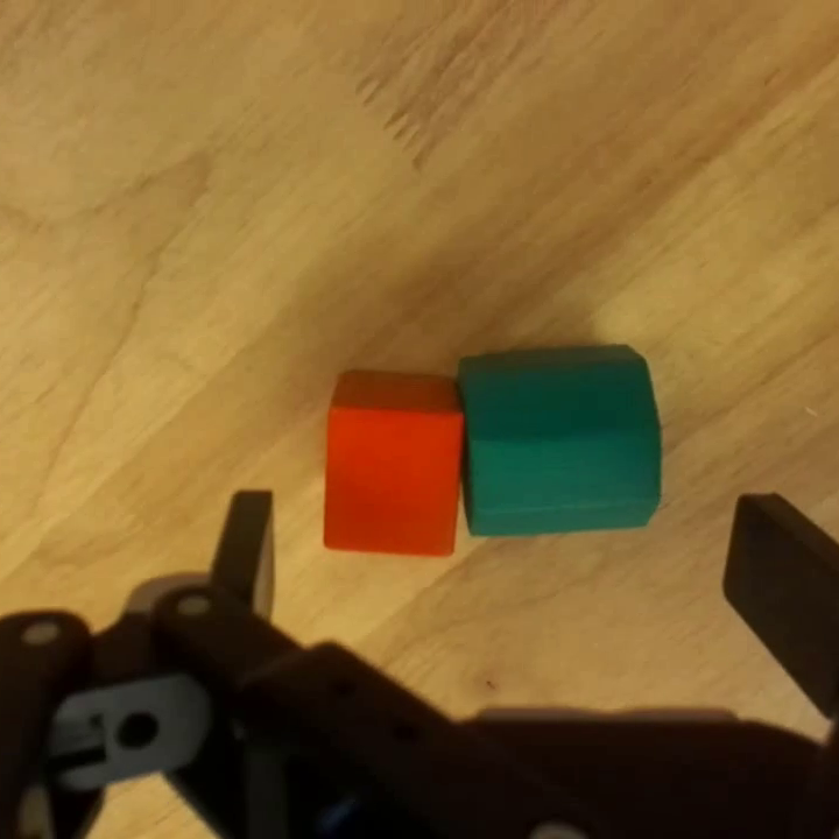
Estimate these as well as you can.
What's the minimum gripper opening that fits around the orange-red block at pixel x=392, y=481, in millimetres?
28 millimetres
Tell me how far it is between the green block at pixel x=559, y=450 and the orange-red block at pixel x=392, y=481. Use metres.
0.034 metres
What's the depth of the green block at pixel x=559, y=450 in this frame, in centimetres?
16.9 centimetres
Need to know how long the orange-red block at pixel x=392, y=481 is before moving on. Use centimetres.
4.1 centimetres
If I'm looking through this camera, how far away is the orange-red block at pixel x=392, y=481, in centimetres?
17.6 centimetres
